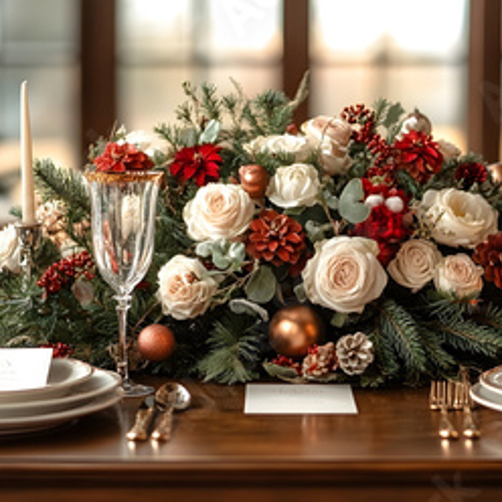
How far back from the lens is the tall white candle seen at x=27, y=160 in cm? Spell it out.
One hundred eighty centimetres.
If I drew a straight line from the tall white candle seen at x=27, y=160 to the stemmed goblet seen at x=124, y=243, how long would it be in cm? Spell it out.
Eighteen centimetres.
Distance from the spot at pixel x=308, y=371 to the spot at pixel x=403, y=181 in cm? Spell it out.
Twenty-six centimetres.
